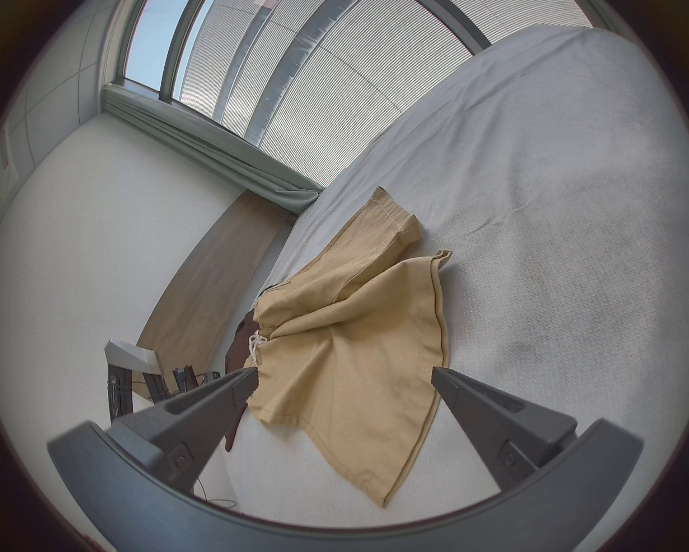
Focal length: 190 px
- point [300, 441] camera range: 7.1 in
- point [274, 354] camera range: 13.7 in
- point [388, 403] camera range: 5.1 in
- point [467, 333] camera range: 4.3 in
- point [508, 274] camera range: 4.0 in
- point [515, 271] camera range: 3.8 in
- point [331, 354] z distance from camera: 8.6 in
